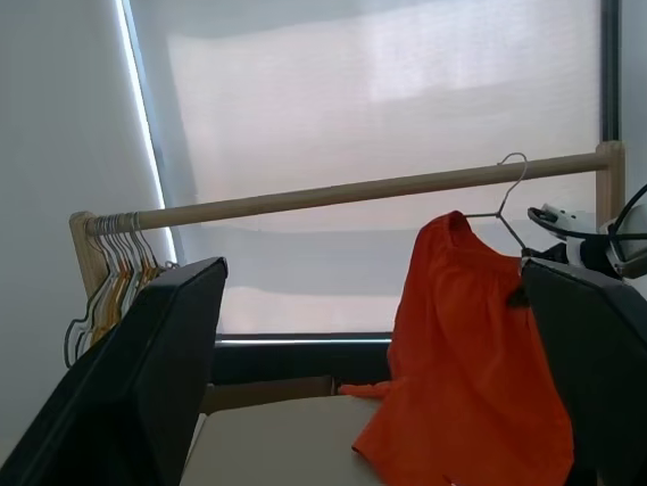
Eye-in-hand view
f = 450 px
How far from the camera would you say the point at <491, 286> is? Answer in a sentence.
From the viewpoint of this photo, the point at <491, 286> is 0.587 m away.
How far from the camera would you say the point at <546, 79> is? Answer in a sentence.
From the viewpoint of this photo, the point at <546, 79> is 1.192 m away.
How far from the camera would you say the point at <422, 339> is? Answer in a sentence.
From the viewpoint of this photo, the point at <422, 339> is 0.649 m away.
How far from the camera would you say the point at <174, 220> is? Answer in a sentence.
From the viewpoint of this photo, the point at <174, 220> is 0.675 m away.
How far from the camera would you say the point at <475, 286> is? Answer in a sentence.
From the viewpoint of this photo, the point at <475, 286> is 0.603 m away.
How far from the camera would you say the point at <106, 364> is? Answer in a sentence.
From the viewpoint of this photo, the point at <106, 364> is 0.066 m away.
